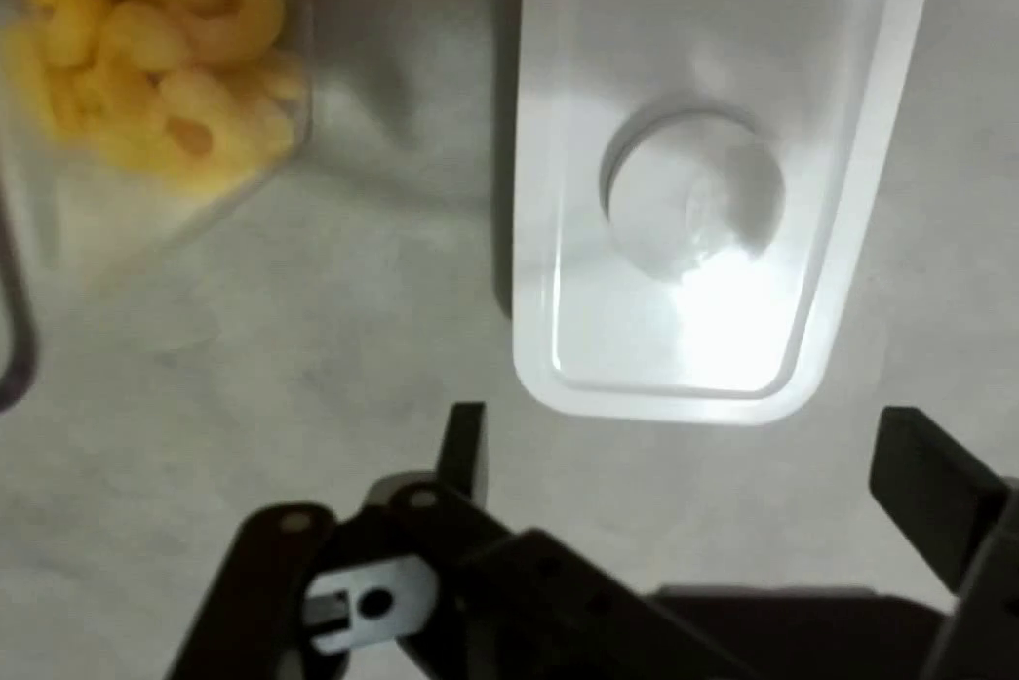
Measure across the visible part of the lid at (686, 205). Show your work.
Physical span ≈ 12.3 cm
Edge pixels: (514, 200), (871, 211)
Apparent span = √((871 - 514)² + (211 - 200)²) = 357 px
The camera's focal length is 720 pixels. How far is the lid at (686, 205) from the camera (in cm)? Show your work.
Distance from the camera = focal length × physical span / apparent span = 720 × 12.3 / 357 = 24.8 cm
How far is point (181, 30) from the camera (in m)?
0.20
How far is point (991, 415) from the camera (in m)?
0.28
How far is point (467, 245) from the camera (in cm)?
26.2
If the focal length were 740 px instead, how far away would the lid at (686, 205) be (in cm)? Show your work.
Distance from the camera = focal length × physical span / apparent span = 740 × 12.3 / 357 = 25.5 cm
